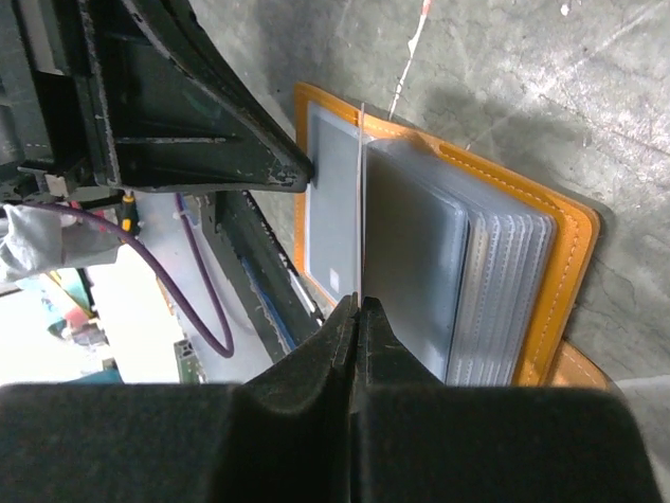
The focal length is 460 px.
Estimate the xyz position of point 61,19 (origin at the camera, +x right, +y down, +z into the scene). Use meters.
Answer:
(-0.088, -0.075, 0.155)

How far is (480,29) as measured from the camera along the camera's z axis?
124mm

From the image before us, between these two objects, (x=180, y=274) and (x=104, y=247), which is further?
(x=104, y=247)

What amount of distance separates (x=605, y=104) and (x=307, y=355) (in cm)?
8.8

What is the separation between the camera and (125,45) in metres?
0.180

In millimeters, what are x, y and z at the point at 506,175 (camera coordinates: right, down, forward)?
(49, -22, 126)

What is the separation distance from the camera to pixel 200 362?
800 mm

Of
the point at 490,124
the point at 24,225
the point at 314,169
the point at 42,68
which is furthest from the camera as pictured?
the point at 24,225

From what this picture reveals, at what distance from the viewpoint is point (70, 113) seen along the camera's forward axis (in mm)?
184

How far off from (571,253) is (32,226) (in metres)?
1.340

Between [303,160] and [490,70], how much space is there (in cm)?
10.6

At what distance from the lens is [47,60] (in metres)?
0.162

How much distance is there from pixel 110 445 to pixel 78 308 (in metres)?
3.352

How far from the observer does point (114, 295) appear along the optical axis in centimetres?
281.5

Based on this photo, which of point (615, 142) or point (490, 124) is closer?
point (615, 142)

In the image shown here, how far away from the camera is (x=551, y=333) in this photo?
0.124 m

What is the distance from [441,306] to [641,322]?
5.1 centimetres

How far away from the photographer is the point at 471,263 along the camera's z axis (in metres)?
0.118

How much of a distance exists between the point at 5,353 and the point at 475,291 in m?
3.509

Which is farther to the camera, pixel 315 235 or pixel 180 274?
pixel 180 274

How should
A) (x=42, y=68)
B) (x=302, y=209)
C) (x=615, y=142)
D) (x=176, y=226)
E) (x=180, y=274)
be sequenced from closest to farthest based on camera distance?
(x=615, y=142)
(x=42, y=68)
(x=302, y=209)
(x=176, y=226)
(x=180, y=274)

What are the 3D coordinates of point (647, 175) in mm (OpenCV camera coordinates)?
(70, -17, 96)

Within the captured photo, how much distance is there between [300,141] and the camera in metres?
0.226
